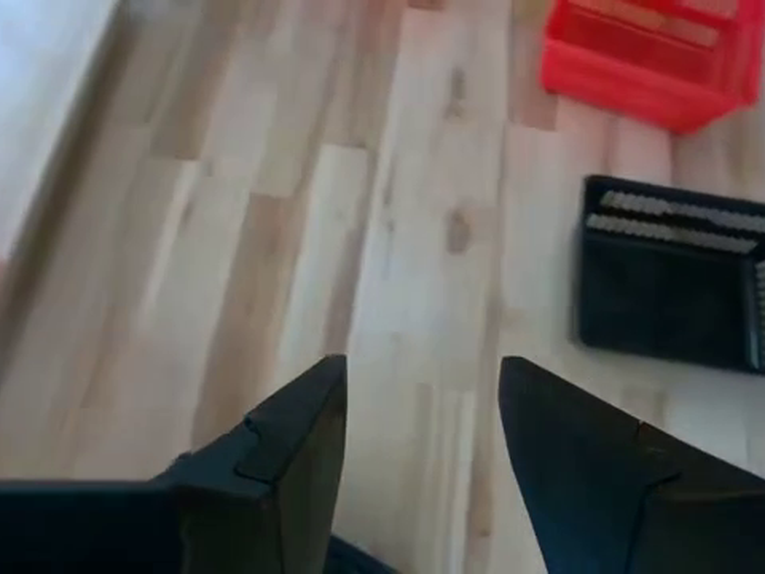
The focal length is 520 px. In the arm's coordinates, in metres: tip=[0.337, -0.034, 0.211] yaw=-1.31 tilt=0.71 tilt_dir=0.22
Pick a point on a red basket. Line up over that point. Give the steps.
Red basket: at (622, 40)
Where the gripper would land: (390, 450)
Gap right in the picture ~ 0.196 m
Gap up in the picture ~ 0.331 m
Picture right, in the arm's axes = (cos(yaw), sin(yaw)) = (cos(-1.31), sin(-1.31)) = (0.258, -0.966)
Picture up, in the arm's axes = (-sin(yaw), cos(yaw)) = (0.966, 0.258)
Move = gap right * picture right + gap up * picture up = 0.196 * (0.258, -0.966) + 0.331 * (0.966, 0.258) = (0.370, -0.104) m
Goal = tip + move = (0.337, -0.034) + (0.370, -0.104) = (0.707, -0.138) m
Distance to move = sqrt(0.370**2 + (-0.104)**2) = 0.384 m
Lined up before moving (within 0.02 m)? 0.384 >= 0.02, so no
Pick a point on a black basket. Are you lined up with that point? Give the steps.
Black basket: at (703, 292)
Where the gripper would land: (390, 450)
Gap right in the picture ~ 0.224 m
Gap up in the picture ~ 0.108 m
Picture right, in the arm's axes = (cos(yaw), sin(yaw)) = (cos(-1.31), sin(-1.31)) = (0.258, -0.966)
Picture up, in the arm's axes = (-sin(yaw), cos(yaw)) = (0.966, 0.258)
Move = gap right * picture right + gap up * picture up = 0.224 * (0.258, -0.966) + 0.108 * (0.966, 0.258) = (0.162, -0.189) m
Goal = tip + move = (0.337, -0.034) + (0.162, -0.189) = (0.499, -0.223) m
Distance to move = sqrt(0.162**2 + (-0.189)**2) = 0.249 m
Lined up (within 0.02 m)? 0.249 >= 0.02, so no
